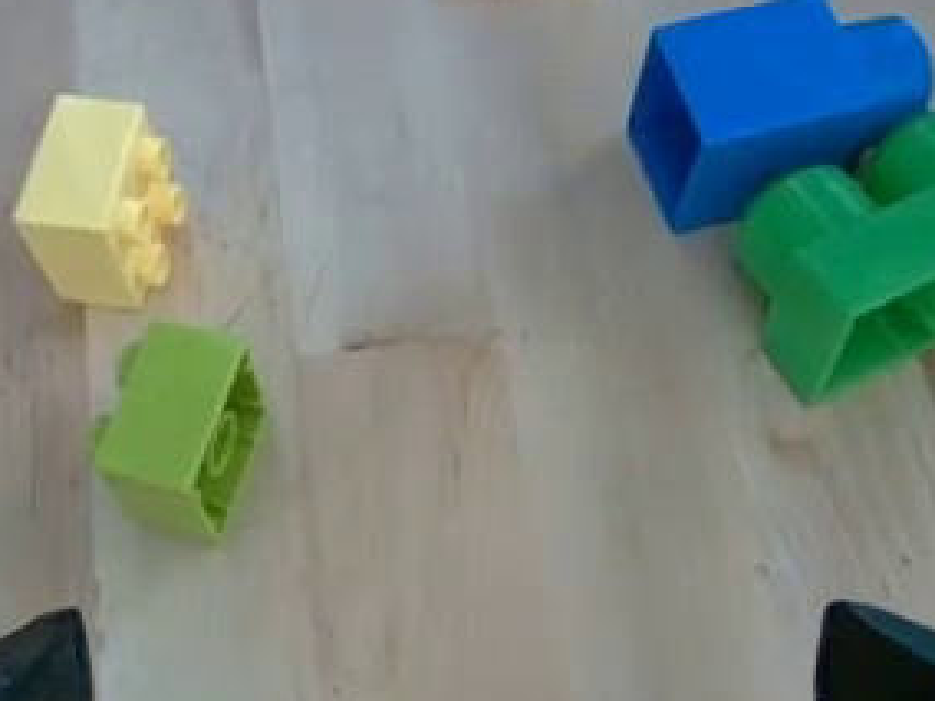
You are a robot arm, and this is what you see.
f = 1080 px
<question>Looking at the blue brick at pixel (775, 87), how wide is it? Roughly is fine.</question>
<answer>3 cm</answer>
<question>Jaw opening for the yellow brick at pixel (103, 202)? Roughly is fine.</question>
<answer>4 cm</answer>
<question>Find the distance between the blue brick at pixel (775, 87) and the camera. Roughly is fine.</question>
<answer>22 cm</answer>
